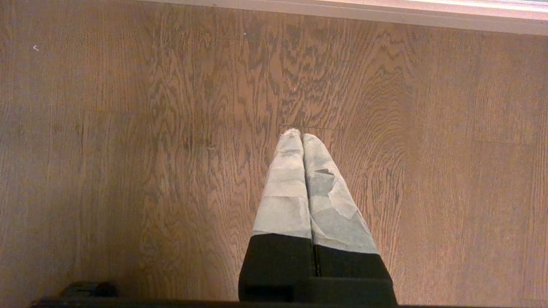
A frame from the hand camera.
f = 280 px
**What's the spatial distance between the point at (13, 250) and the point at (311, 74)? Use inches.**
28 inches

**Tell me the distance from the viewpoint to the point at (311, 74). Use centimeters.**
57 centimeters

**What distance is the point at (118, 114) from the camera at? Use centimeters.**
56 centimeters

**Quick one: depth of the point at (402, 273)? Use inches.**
23 inches

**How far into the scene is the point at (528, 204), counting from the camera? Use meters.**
0.59 meters

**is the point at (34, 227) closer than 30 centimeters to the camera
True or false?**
False

